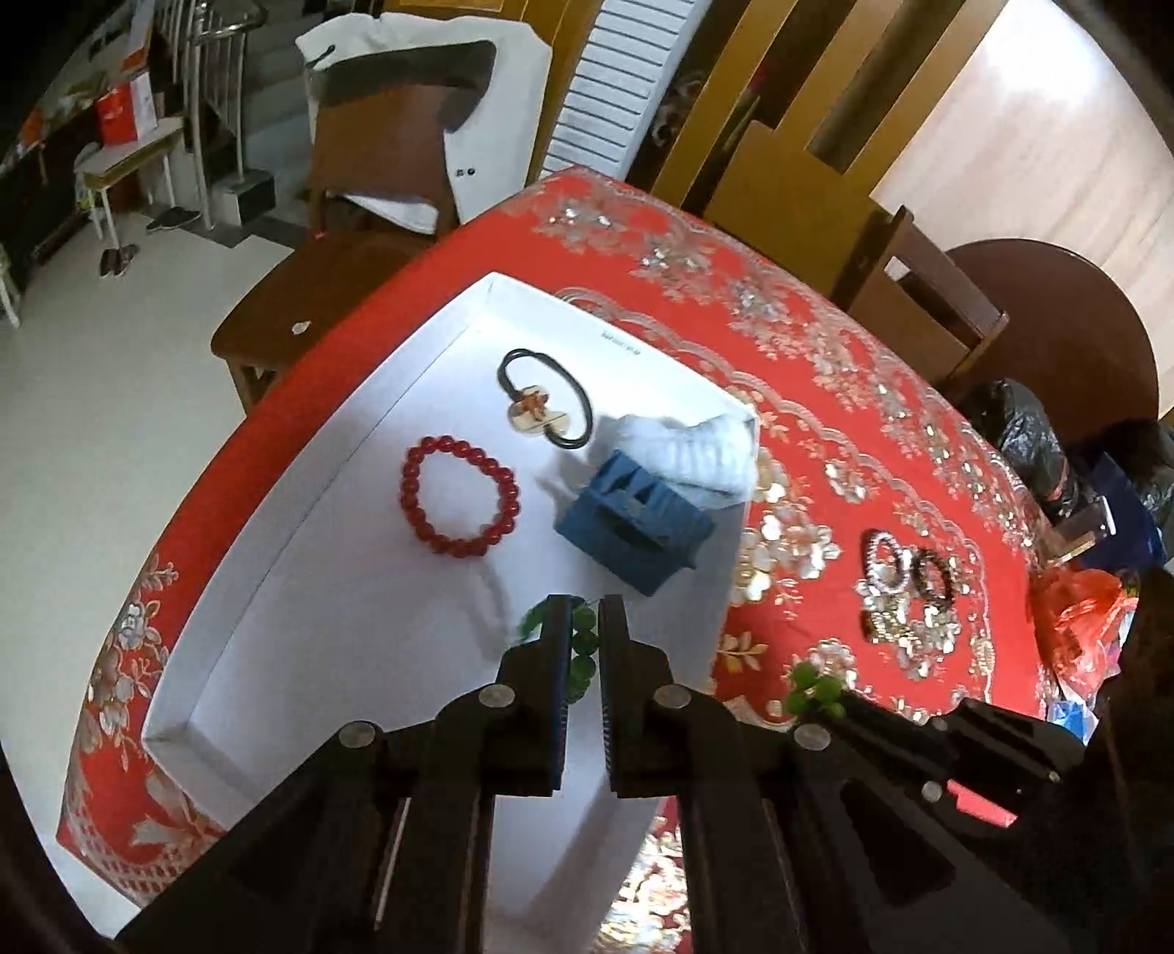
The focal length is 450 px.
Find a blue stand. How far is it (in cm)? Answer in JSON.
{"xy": [637, 528], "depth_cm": 20.0}
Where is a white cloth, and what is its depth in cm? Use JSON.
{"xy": [495, 140], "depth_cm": 65.4}
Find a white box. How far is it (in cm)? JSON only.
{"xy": [328, 617], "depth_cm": 17.9}
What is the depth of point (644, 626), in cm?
22.8
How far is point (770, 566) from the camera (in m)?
0.276
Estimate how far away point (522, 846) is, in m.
0.158
